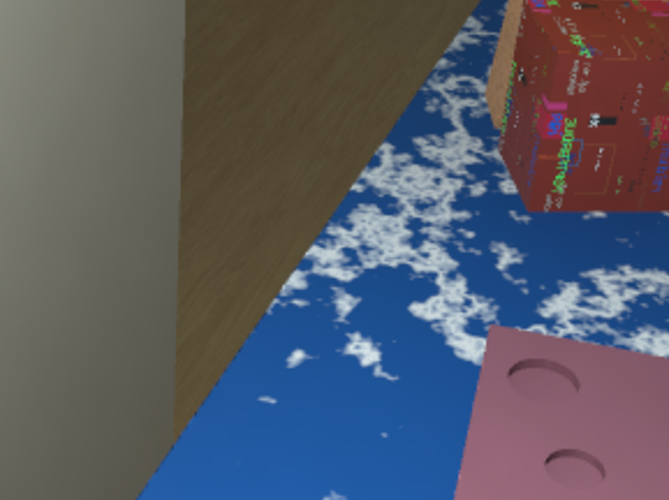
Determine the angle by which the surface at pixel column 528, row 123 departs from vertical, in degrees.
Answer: 0
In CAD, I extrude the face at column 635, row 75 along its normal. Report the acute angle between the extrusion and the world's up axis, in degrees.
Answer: 90
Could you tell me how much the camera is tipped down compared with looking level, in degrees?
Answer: 33
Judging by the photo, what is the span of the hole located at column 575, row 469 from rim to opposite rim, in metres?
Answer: 0.03
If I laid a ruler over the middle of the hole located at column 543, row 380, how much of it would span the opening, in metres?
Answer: 0.04
